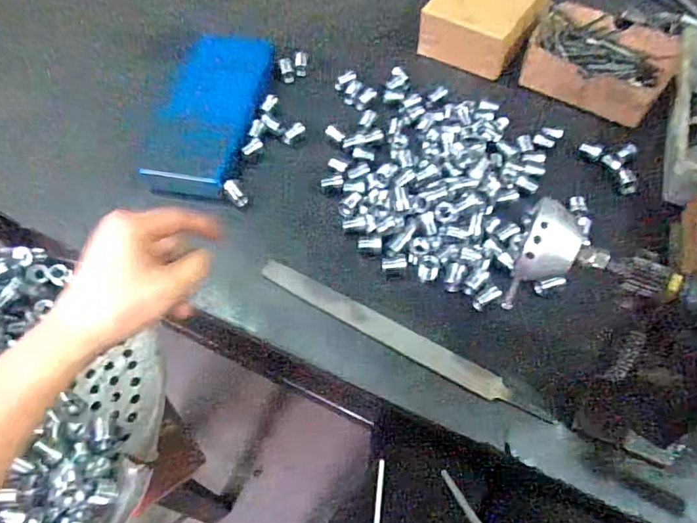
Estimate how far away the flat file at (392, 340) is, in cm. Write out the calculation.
Edges: (263, 267), (558, 424)
Physical size: about 31.1 cm
Apparent size = sqrt((558 - 263)^2 + (424 - 267)^2) = 334 px
Focal length: about 490 px
Distance = focal length * physical size / apparent size = 490 * 31.1 / 334 = 45.6 cm
